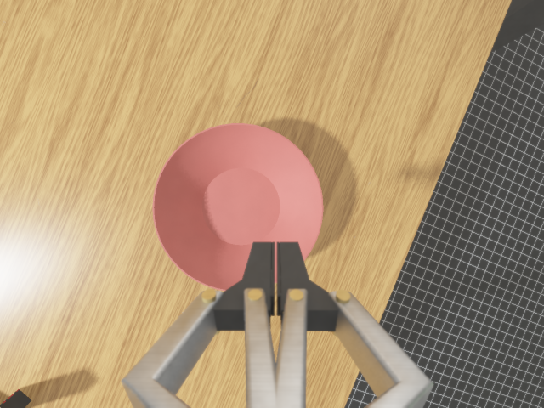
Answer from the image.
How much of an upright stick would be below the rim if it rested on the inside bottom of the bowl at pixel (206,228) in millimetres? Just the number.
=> 28
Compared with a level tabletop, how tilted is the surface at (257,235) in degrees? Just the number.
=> 1
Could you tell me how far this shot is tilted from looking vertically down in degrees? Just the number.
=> 7
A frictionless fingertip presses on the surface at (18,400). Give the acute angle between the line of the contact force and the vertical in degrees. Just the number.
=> 90
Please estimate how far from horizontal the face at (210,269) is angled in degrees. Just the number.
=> 44
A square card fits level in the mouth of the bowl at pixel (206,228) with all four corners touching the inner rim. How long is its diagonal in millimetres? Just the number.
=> 129
